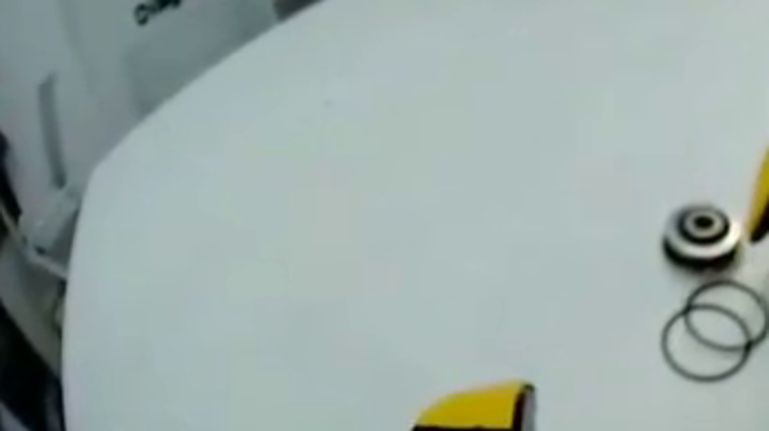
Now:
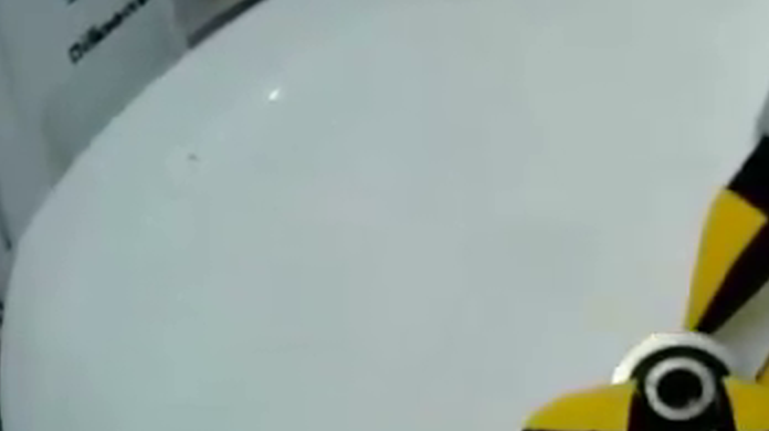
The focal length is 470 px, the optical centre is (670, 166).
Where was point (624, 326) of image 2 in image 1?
[676, 203]
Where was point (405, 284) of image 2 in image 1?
[539, 179]
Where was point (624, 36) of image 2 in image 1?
[683, 43]
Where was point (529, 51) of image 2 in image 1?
[614, 48]
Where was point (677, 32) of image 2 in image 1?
[721, 43]
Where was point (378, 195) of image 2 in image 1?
[513, 131]
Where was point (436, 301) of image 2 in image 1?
[561, 188]
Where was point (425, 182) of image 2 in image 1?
[548, 125]
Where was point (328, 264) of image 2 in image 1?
[478, 169]
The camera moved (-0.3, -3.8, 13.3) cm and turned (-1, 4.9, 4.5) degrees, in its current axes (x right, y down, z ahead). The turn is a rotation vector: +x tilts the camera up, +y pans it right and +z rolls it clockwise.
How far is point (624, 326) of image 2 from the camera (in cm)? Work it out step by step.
Match in image 1: (676, 203)
Lens distortion: small
Corrected for the turn = (676, 203) rotated by (1, -4.9, -4.5) degrees = (638, 196)
Parallax in y = 196 - 326 = -130 px
Pixels from centre = 196 - 166 = 30 px
Depth = (focal length * move down - pixels from centre * move ahead) / parallax = (470 * (-3.8) - 30 * 13.3) / (-130) = (-1786 - 399) / (-130) = -2185 / (-130) = 16.8 cm
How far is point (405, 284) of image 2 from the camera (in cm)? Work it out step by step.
Match in image 1: (539, 179)
Lens distortion: too large to triangulate
Depth by eye ≈ 17.2 cm
